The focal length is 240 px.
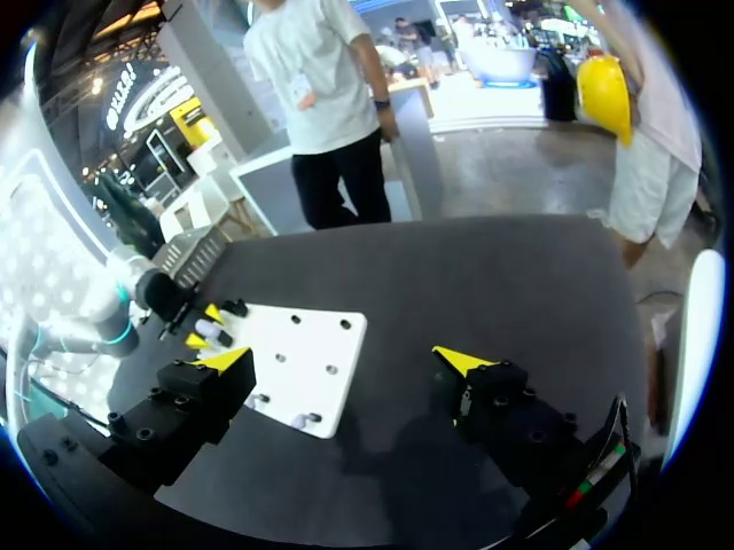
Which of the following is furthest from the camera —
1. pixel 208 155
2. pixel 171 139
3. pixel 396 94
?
pixel 171 139

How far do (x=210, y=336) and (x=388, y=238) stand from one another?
12.79 inches

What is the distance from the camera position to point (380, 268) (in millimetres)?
348

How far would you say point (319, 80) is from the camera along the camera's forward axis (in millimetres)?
599

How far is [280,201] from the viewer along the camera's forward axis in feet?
5.70

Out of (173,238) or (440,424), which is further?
(173,238)

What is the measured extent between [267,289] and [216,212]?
1814mm

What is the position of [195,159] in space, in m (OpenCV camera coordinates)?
(-2.936, -2.018, 3.517)

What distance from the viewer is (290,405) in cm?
25.1

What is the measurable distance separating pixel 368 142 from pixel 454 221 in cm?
57.2

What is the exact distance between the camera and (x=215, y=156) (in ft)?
10.73

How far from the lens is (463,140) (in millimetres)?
1931

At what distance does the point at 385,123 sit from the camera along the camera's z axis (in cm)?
79.9

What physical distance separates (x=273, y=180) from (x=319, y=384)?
1660mm

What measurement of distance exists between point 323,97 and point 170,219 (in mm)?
1664

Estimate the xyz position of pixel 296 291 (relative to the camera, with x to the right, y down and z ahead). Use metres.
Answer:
(-0.091, 0.039, 0.385)

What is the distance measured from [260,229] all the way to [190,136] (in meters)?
4.21

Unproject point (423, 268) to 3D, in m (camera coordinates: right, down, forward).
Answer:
(0.095, 0.001, 0.318)

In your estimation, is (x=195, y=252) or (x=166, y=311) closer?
(x=166, y=311)

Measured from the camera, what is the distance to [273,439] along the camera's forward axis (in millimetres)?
229

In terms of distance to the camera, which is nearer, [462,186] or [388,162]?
[388,162]

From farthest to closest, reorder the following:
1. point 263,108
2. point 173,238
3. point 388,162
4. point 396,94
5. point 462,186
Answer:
point 263,108
point 462,186
point 396,94
point 388,162
point 173,238

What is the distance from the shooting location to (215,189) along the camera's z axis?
1.78 m
